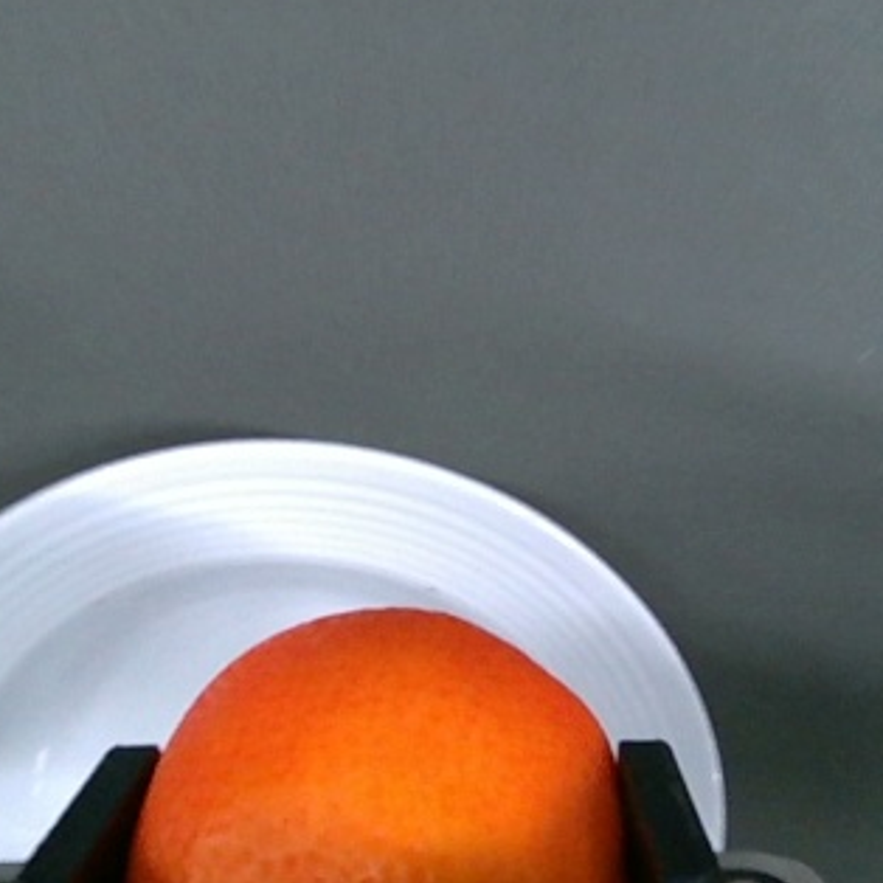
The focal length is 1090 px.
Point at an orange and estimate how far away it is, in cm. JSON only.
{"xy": [375, 864], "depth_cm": 11.9}
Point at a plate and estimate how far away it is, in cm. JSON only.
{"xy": [63, 636], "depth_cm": 26.2}
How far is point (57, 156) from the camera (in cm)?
24.7
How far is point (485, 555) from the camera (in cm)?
25.4
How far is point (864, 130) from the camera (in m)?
0.258
